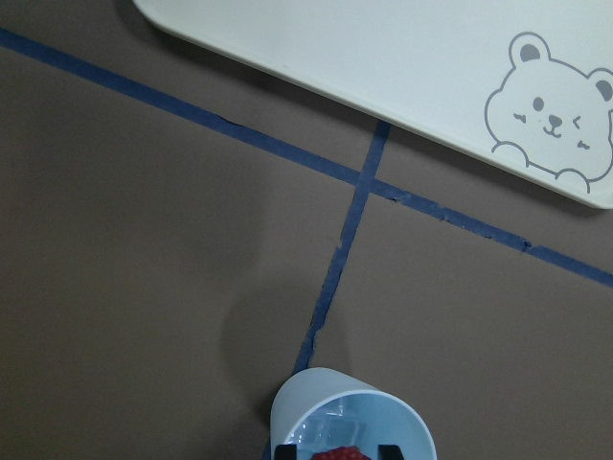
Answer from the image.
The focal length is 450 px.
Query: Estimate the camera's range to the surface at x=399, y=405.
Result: 21.2 cm
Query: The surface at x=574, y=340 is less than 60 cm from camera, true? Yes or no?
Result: yes
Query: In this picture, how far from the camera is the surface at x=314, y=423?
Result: 27.0 cm
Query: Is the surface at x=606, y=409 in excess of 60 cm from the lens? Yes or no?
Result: no
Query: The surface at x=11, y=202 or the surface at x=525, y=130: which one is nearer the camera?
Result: the surface at x=11, y=202
